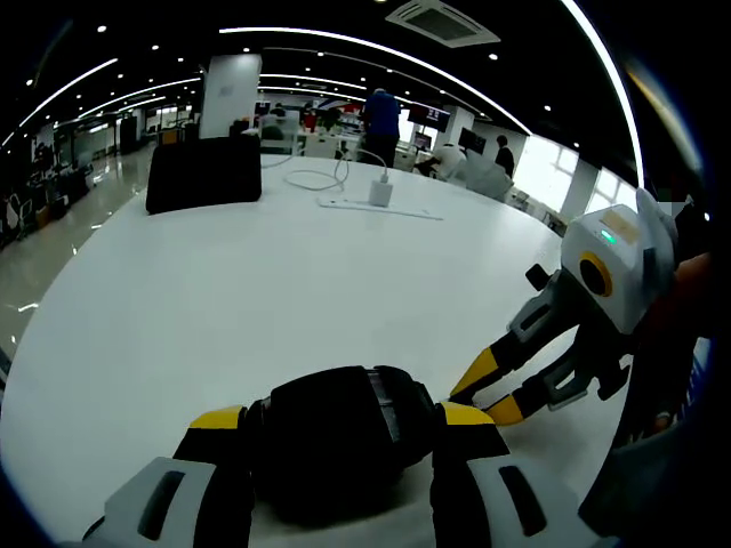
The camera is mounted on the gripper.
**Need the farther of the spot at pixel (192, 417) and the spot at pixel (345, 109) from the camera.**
spot at pixel (345, 109)

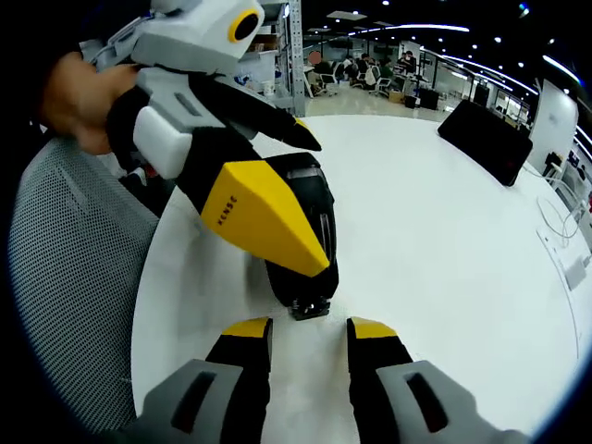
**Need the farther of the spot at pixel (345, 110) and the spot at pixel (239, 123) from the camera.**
spot at pixel (345, 110)

